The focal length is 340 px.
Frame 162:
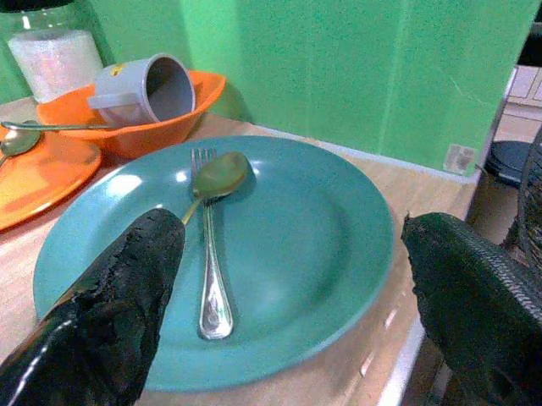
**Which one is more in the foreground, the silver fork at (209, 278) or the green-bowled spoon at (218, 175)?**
silver fork

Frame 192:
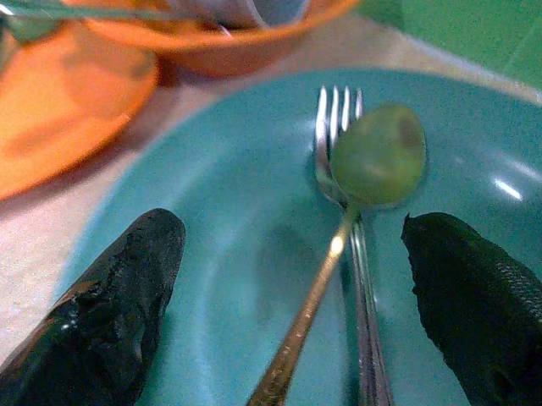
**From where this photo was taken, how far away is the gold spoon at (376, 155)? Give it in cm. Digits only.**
13.4

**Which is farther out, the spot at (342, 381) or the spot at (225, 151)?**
spot at (225, 151)

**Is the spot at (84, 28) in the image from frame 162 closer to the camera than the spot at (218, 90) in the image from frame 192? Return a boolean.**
false

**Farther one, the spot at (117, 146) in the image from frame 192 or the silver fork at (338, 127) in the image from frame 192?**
spot at (117, 146) in the image from frame 192

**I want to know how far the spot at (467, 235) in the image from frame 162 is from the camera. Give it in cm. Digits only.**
7.6

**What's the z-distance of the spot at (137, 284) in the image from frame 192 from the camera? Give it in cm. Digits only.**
7.1

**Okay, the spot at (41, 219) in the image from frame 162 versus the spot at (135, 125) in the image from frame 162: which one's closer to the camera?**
spot at (41, 219) in the image from frame 162

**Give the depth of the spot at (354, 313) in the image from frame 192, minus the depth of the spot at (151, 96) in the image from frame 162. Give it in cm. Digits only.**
-21.3

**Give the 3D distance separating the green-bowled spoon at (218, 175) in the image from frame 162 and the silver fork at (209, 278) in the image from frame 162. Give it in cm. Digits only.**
9.1

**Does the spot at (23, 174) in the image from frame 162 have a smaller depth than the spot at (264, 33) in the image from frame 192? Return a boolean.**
false

